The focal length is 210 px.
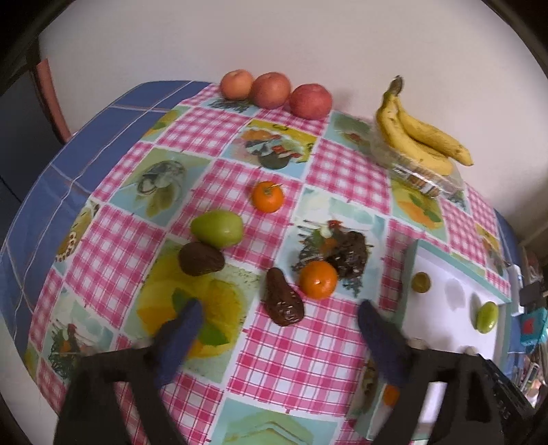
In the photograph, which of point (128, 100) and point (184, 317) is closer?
point (184, 317)

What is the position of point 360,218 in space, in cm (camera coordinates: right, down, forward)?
(10.3, -2.8, 24.6)

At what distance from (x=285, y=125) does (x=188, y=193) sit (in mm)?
201

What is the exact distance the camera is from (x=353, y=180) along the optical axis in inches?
10.60

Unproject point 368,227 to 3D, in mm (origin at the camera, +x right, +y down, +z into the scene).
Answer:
(112, -16, 242)

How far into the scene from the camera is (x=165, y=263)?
0.195 m

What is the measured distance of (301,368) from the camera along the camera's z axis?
0.550 ft

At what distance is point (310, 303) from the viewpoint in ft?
0.647

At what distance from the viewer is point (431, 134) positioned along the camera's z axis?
0.784 feet

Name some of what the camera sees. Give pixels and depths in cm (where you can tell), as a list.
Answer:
- counter (301, 353): 17.5 cm
- clear plastic box (421, 178)
- tangerine (319, 278): 18.0 cm
- green fruit (218, 228): 18.6 cm
- white tray (456, 274): 21.9 cm

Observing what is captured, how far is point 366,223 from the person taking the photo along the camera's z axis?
0.245 meters

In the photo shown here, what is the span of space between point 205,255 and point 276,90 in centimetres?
31.2

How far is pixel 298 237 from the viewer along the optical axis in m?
0.227

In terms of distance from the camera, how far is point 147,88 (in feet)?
1.244

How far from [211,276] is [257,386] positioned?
4.52 inches

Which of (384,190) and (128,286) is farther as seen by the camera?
(384,190)

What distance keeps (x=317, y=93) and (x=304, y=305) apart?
33.5 cm

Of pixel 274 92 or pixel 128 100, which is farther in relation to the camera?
pixel 128 100
